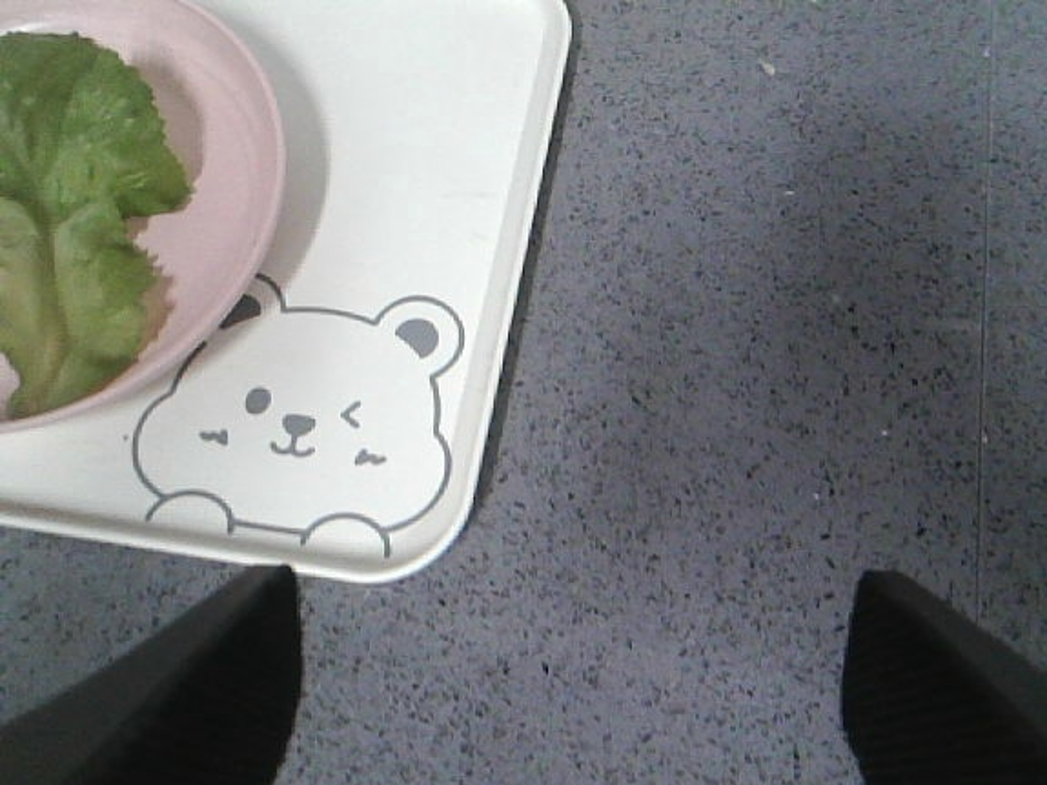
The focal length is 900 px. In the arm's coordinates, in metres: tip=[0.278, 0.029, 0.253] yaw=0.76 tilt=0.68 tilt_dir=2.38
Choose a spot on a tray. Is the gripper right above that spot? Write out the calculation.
Tray: at (314, 441)
Spot straight below the gripper: (592, 674)
Error right in the image ≈ -0.101 m
Error up in the image ≈ 0.079 m
Image right, in the arm's axes = (cos(yaw), sin(yaw)) = (cos(0.76), sin(0.76)) = (0.725, 0.689)
Image up, in the arm's axes = (-sin(yaw), cos(yaw)) = (-0.689, 0.725)
Move = error right * image right + error up * image up = -0.101 * (0.725, 0.689) + 0.079 * (-0.689, 0.725) = (-0.128, -0.012) m
New position = tip + move = (0.278, 0.029) + (-0.128, -0.012) = (0.150, 0.017) m
Length of the move = sqrt((-0.128)^2 + (-0.012)^2) = 0.129 m
Lined up (within 0.02 m)? 0.129 >= 0.02, so no
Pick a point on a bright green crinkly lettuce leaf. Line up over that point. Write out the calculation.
Bright green crinkly lettuce leaf: at (86, 159)
Spot straight below the gripper: (592, 674)
Error right in the image ≈ -0.193 m
Error up in the image ≈ 0.185 m
Image right, in the arm's axes = (cos(yaw), sin(yaw)) = (cos(0.76), sin(0.76)) = (0.725, 0.689)
Image up, in the arm's axes = (-sin(yaw), cos(yaw)) = (-0.689, 0.725)
Move = error right * image right + error up * image up = -0.193 * (0.725, 0.689) + 0.185 * (-0.689, 0.725) = (-0.267, 0.001) m
New position = tip + move = (0.278, 0.029) + (-0.267, 0.001) = (0.011, 0.030) m
Length of the move = sqrt((-0.267)^2 + 0.001^2) = 0.267 m
Lined up already (within 0.02 m)? 0.267 >= 0.02, so no
